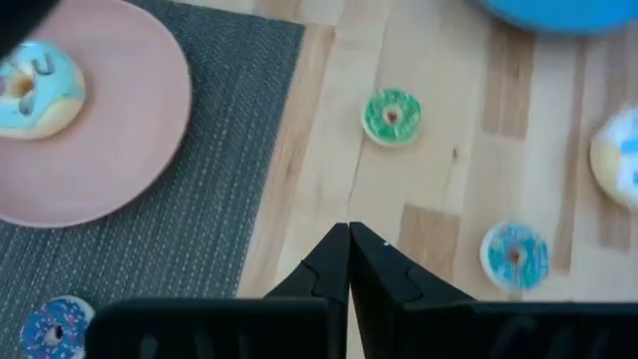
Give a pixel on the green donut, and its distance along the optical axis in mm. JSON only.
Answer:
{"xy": [392, 116], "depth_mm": 257}

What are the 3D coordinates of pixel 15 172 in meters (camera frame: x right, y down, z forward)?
(-0.251, -0.009, 0.262)

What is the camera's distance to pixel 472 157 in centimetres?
26.6

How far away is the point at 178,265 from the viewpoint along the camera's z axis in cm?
25.4

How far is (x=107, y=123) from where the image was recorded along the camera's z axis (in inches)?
10.76

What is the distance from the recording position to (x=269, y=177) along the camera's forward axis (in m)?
0.266

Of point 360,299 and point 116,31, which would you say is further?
point 116,31

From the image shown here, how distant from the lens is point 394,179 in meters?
0.264

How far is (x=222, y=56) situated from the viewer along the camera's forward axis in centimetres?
29.0

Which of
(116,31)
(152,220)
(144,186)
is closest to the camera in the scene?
(144,186)

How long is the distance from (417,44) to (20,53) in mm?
328

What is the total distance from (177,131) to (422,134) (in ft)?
0.651

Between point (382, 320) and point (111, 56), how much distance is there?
32.8cm

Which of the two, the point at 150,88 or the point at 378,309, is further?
the point at 150,88

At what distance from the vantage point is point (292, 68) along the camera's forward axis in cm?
28.6

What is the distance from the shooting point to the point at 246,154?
27.1cm

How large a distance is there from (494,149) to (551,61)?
99mm

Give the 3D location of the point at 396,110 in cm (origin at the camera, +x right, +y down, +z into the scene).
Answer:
(6.0, -5.8, 25.7)
